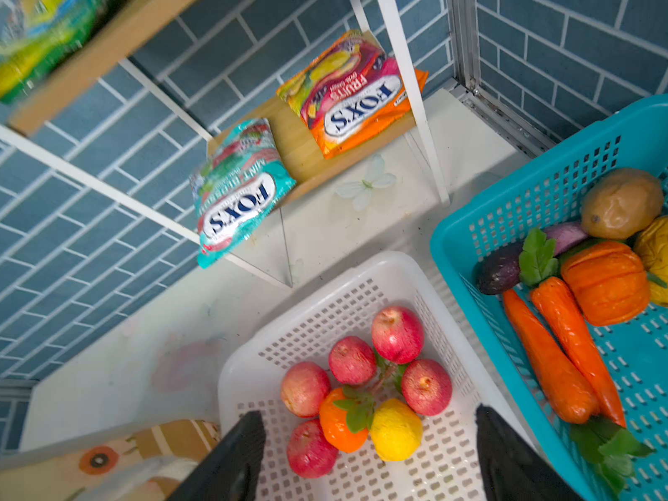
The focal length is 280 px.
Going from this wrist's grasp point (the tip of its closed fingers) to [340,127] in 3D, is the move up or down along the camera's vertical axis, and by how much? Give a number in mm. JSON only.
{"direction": "up", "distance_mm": 177}

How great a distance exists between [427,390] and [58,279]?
693 millimetres

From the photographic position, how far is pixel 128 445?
11.28 inches

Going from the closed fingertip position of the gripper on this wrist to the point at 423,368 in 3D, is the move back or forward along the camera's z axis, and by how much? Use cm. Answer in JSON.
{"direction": "forward", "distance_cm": 19.7}

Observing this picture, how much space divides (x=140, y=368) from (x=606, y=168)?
0.791m

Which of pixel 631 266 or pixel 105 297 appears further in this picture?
pixel 105 297

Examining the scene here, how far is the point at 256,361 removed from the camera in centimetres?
35.1

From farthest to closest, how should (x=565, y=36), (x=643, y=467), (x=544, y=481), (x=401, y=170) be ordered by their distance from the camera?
1. (x=401, y=170)
2. (x=565, y=36)
3. (x=643, y=467)
4. (x=544, y=481)

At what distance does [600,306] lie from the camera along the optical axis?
0.769 feet

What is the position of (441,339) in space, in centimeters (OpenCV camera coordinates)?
(10.9, 8.4, 27.0)

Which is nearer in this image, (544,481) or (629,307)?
(544,481)

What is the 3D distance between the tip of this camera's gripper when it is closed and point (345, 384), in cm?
25.5

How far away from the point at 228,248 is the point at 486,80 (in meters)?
0.543

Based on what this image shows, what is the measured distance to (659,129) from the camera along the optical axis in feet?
0.805

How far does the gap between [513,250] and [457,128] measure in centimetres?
25.8

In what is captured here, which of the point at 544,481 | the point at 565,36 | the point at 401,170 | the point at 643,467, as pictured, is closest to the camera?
the point at 544,481

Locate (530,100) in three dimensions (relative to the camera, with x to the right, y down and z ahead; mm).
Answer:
(321, -229, 436)

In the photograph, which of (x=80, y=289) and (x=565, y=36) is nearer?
(x=565, y=36)

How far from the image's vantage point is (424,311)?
11.51 inches

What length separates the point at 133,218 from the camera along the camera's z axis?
1.821 feet

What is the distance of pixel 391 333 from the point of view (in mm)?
307

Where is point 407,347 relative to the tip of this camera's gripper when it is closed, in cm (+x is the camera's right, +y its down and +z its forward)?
(7.3, 4.8, 21.2)

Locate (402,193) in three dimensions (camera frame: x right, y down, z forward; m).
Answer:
(0.117, -0.088, 0.466)

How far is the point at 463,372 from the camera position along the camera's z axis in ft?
0.792

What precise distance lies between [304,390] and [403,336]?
0.429 ft

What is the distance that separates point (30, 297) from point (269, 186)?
0.594 m

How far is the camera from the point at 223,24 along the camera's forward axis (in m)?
0.403
